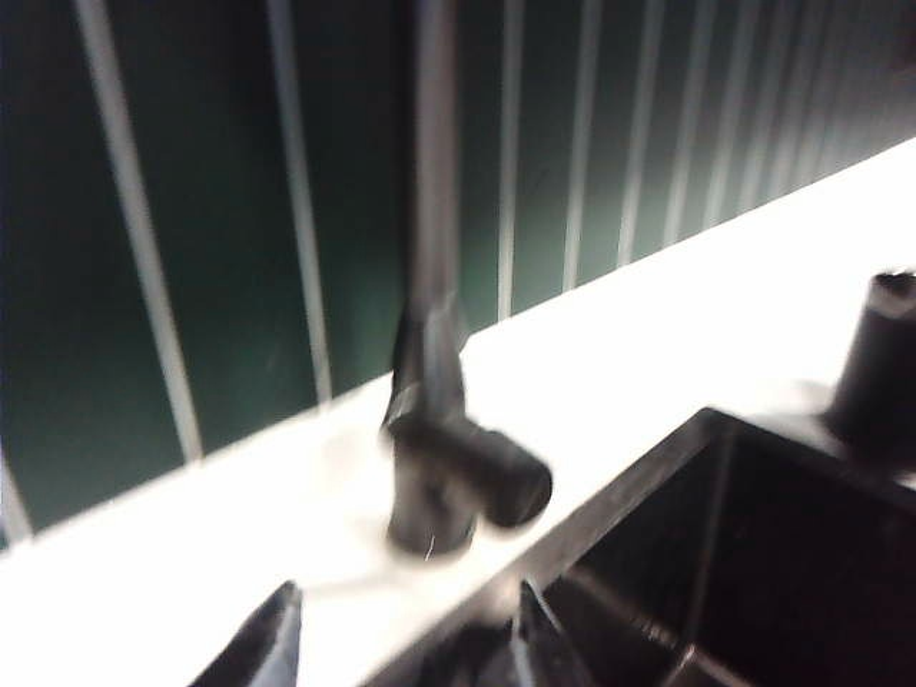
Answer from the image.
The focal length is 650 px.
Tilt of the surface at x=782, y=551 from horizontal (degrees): 86°
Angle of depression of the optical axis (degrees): 28°
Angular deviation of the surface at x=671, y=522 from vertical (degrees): 4°
